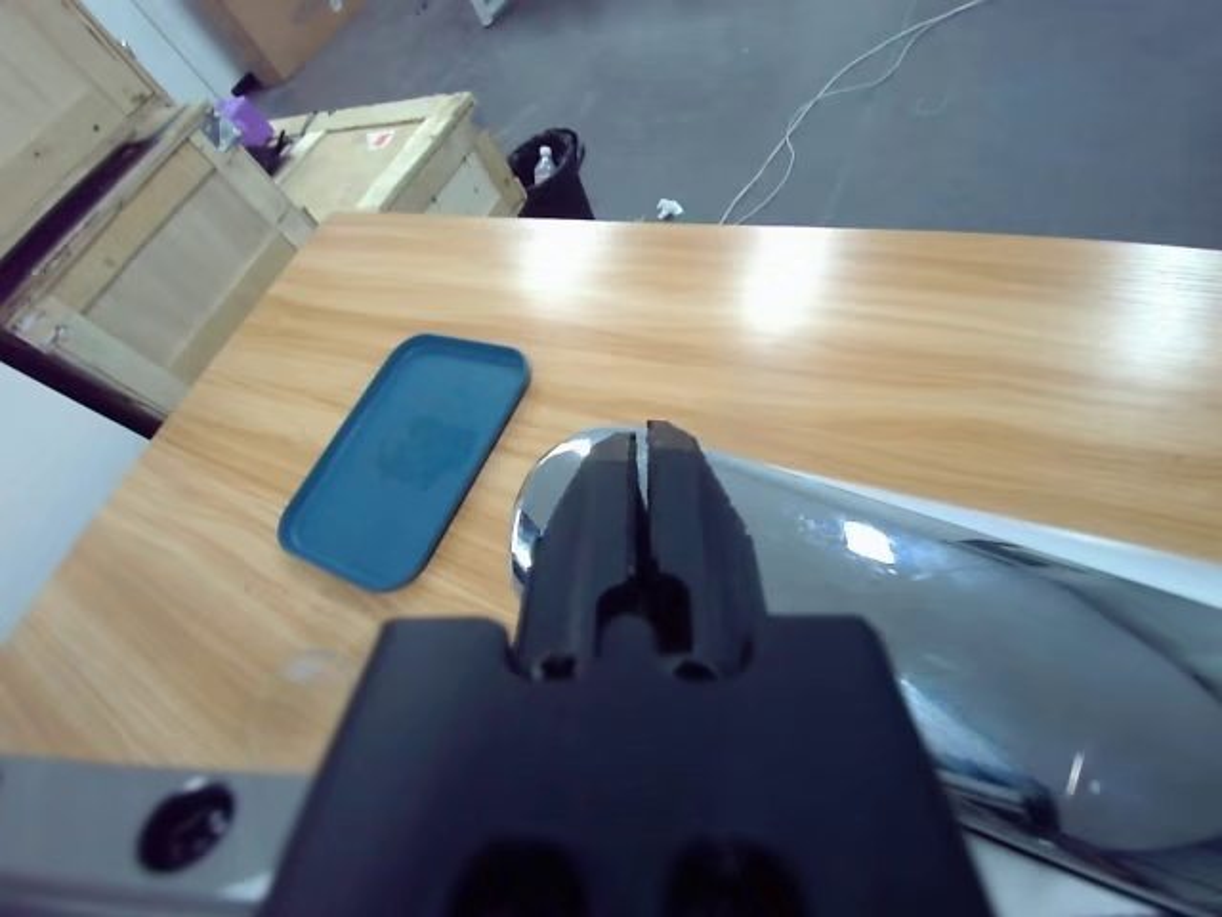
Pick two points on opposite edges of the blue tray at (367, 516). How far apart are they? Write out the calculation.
Actual size ≈ 23.4 cm
Opposite edges: (334, 575), (468, 341)
Size in pixels = √((468 − 334)² + (575 − 341)²) = 270 px
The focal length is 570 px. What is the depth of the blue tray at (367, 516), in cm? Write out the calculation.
Distance from the camera = focal length × actual size / size in pixels = 570 × 23.4 / 270 = 49.4 cm
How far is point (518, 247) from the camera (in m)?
0.580
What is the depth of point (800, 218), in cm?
148.8
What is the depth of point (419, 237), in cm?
64.9
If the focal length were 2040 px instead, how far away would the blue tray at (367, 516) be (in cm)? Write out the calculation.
Distance from the camera = focal length × actual size / size in pixels = 2040 × 23.4 / 270 = 176.8 cm
